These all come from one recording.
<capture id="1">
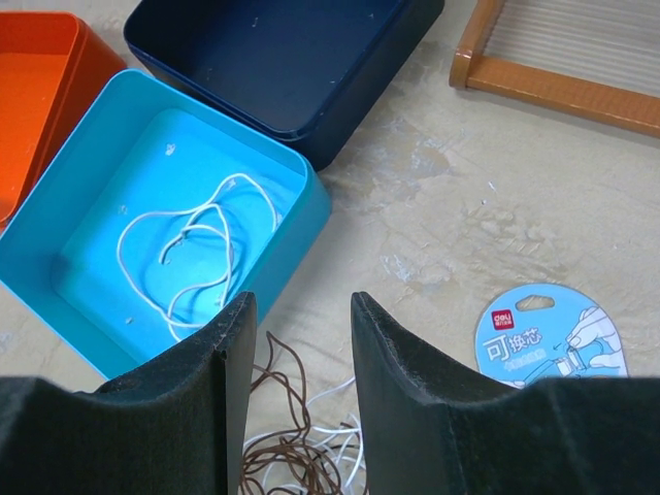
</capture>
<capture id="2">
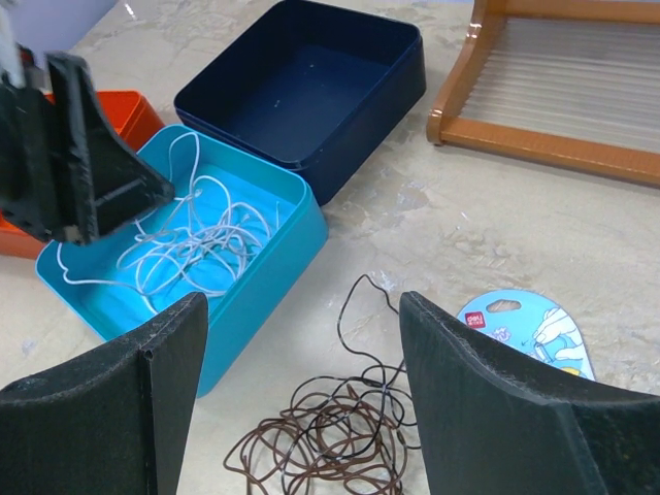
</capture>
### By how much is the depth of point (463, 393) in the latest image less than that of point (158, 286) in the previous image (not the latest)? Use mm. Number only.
246

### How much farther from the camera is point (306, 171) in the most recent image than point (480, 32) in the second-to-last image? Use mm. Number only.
64

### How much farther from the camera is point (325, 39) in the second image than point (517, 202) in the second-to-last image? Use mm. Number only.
197

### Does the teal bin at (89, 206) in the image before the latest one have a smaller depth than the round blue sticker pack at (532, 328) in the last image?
no

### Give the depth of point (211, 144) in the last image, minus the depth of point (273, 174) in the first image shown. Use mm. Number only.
59

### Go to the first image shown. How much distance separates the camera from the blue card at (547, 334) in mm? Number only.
275

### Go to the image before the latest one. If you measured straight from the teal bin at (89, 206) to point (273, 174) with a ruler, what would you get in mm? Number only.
162

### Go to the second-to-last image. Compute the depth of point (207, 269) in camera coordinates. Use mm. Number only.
331

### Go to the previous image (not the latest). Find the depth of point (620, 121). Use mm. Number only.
279

